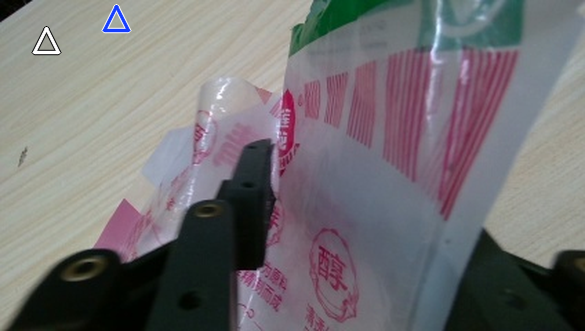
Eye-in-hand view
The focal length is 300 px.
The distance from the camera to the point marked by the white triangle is 280 millimeters.
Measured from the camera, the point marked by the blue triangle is 261 millimeters away.
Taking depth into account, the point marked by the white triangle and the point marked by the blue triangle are 80 millimeters apart.
